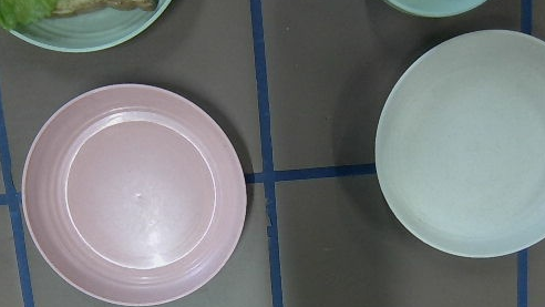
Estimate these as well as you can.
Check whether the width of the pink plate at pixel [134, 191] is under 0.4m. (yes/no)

yes

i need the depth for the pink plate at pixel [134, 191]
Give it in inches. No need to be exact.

19in

